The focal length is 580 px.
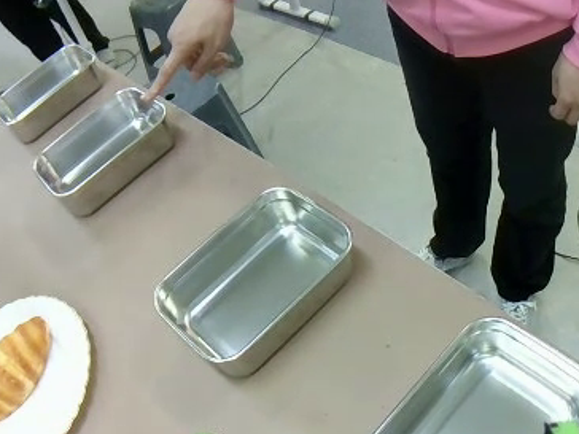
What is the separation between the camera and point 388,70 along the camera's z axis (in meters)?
2.257

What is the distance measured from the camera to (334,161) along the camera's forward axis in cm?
199.4

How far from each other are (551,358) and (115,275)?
48.5cm

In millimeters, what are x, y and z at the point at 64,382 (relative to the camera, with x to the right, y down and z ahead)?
(-246, 170, 567)

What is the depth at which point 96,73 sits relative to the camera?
0.911m

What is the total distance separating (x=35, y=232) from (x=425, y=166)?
4.598 feet

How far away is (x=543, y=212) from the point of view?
1.100 m

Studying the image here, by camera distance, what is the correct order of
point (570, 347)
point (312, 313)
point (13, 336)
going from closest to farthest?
point (312, 313), point (13, 336), point (570, 347)

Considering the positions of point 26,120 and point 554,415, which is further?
point 26,120

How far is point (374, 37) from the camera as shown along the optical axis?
7.825ft

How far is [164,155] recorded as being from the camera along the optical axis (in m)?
0.774

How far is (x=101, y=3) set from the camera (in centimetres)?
334.5

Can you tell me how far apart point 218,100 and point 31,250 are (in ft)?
3.259

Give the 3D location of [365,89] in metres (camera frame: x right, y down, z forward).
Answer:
(0.288, -0.504, 2.212)

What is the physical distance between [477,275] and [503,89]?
76.9 centimetres

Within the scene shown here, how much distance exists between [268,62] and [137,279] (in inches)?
77.86

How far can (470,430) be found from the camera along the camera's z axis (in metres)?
0.447

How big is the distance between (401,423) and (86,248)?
1.502ft

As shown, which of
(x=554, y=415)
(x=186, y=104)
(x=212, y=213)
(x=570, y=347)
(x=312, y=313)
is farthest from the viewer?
(x=186, y=104)

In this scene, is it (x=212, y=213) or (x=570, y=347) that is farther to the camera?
(x=570, y=347)

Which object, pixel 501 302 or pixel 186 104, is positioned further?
pixel 186 104

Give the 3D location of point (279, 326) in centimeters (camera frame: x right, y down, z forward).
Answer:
(-1.0, 9.8, 51.1)

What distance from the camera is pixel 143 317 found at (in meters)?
0.611
